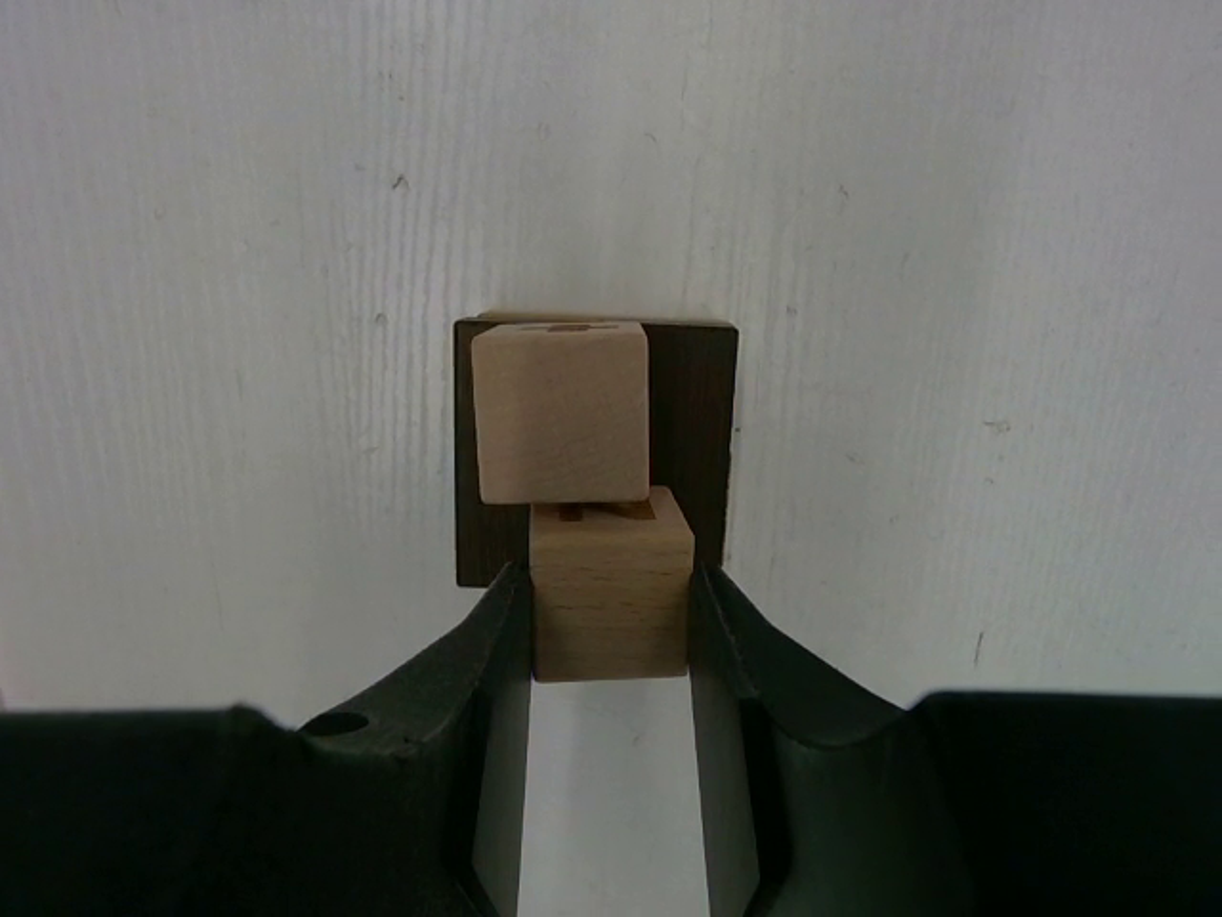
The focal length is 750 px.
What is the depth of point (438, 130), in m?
0.171
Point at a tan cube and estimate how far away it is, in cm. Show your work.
Position in the image: (608, 575)
Opposite edges: (533, 588), (689, 581)
Size in pixels = sqrt((689 - 533)^2 + (588 - 581)^2) = 156 px
Real size: about 2.8 cm
Depth = focal length * real size / size in pixels = 750 * 2.8 / 156 = 13.5 cm
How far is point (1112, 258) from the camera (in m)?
0.182
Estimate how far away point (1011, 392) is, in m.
0.190
